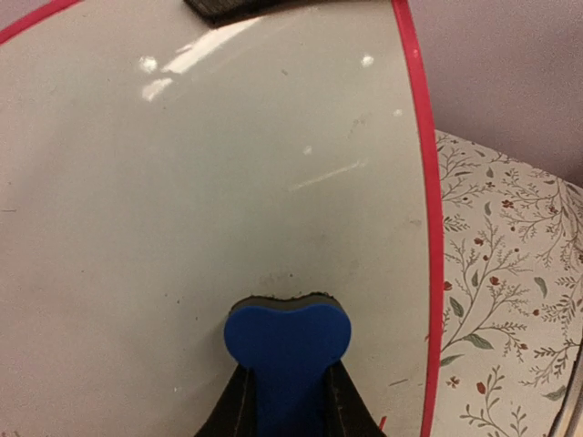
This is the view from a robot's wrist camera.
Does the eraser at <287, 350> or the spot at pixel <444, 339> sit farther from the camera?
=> the spot at pixel <444, 339>
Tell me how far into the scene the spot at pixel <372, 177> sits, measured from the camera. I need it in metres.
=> 0.094 m
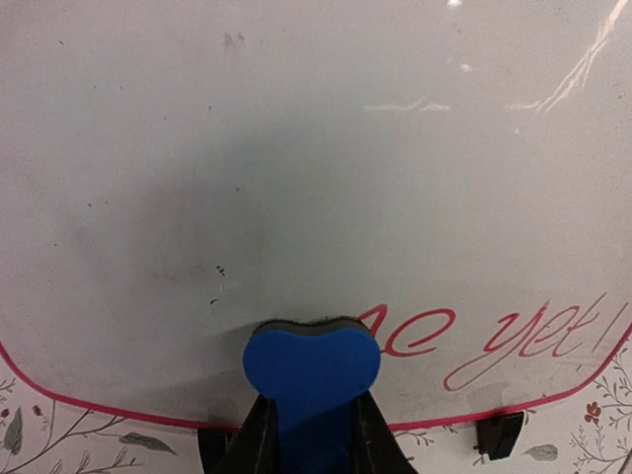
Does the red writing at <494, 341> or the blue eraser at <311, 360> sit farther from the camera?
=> the red writing
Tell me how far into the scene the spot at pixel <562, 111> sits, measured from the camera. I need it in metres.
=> 0.077 m
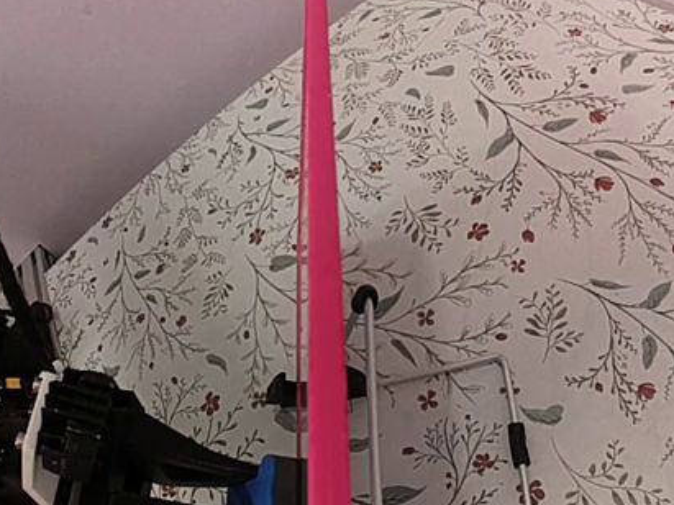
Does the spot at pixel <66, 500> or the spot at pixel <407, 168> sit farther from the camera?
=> the spot at pixel <407, 168>
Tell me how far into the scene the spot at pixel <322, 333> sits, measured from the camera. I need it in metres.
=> 0.092 m
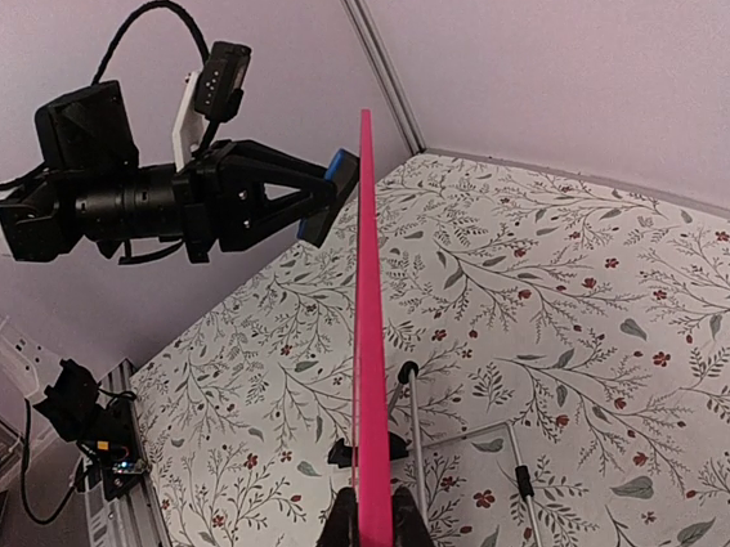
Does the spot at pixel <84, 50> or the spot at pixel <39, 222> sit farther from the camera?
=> the spot at pixel <84, 50>
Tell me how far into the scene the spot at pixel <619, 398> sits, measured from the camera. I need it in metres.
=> 0.321 m
